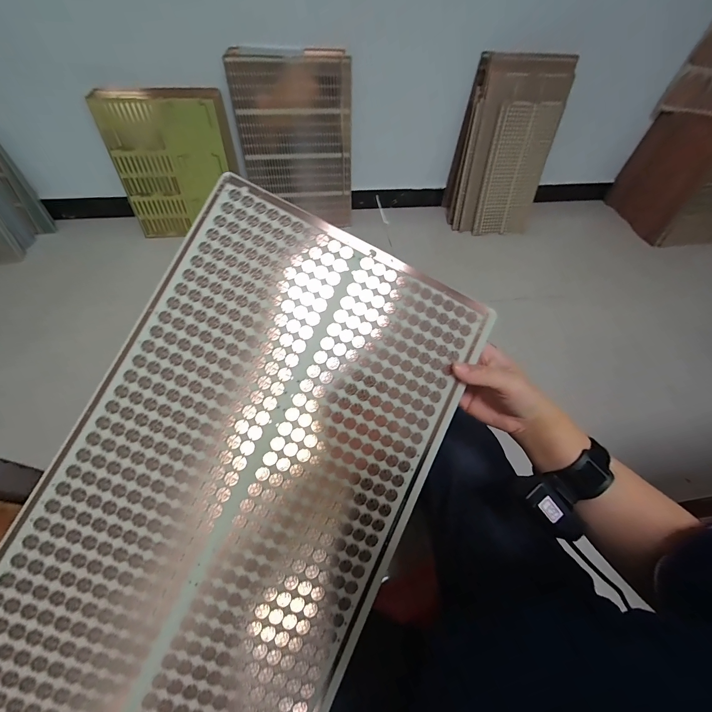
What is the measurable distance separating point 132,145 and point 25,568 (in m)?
1.432

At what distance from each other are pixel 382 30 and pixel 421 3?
26.0cm

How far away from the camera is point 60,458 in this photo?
0.838ft

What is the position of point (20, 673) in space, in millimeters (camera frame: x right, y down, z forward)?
(-257, 243, 236)

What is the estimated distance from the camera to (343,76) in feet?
3.585

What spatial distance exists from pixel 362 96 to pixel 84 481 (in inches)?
108.05

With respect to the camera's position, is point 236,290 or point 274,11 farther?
point 274,11

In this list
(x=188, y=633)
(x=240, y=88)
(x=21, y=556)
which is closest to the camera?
(x=21, y=556)

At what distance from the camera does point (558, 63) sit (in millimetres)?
1092

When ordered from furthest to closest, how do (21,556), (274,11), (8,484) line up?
(274,11) → (8,484) → (21,556)

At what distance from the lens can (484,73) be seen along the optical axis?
1122 millimetres

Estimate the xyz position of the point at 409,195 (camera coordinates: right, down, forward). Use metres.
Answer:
(0.273, -0.822, 1.586)

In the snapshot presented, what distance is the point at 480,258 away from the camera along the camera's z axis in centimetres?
160.8

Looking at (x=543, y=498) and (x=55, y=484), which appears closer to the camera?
(x=55, y=484)

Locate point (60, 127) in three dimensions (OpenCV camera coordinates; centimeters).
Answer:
(-118.8, -92.0, 124.3)

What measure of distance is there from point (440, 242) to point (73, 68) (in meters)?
1.659

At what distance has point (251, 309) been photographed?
11.35 inches

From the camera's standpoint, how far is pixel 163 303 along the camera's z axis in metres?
0.279

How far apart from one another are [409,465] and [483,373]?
0.112m

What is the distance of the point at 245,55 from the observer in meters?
1.040

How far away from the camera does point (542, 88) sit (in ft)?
3.748

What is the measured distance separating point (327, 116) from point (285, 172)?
26.8 centimetres
